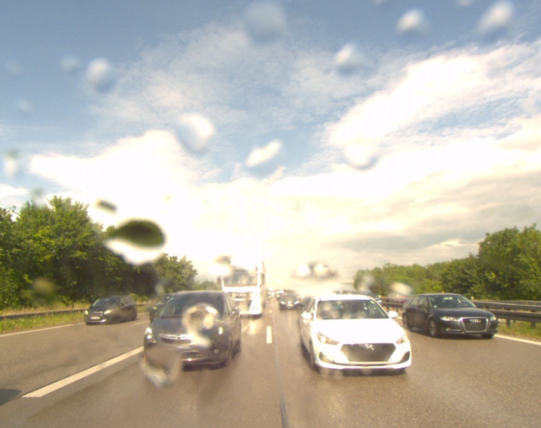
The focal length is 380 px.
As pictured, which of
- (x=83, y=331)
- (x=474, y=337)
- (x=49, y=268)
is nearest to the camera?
(x=474, y=337)

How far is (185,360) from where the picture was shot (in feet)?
21.8

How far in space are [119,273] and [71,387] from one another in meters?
41.3

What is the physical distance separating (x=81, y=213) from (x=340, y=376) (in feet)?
107

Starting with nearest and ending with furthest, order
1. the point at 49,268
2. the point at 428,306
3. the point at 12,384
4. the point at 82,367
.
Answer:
the point at 12,384 → the point at 82,367 → the point at 428,306 → the point at 49,268

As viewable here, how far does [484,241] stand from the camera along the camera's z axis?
65511 millimetres

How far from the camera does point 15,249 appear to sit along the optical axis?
946 inches

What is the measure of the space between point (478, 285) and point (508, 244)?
9884 mm

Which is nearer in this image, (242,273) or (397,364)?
(397,364)

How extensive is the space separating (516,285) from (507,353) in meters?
58.7

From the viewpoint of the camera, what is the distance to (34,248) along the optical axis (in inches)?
939

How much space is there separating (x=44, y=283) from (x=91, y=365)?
2352 centimetres

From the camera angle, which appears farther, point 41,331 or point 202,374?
point 41,331

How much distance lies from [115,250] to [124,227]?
242 inches

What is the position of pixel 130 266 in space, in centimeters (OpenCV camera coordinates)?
(-1598, 582, 4107)

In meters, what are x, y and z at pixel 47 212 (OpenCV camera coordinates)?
(-17.95, -0.11, 29.39)

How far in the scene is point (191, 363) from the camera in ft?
22.3

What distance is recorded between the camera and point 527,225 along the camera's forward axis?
5553cm

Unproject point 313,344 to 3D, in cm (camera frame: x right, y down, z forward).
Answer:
(80, 249, 696)

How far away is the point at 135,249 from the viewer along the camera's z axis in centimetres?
4475

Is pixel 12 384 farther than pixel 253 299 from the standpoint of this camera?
No

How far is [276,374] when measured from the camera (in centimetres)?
731

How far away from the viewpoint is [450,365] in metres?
7.96
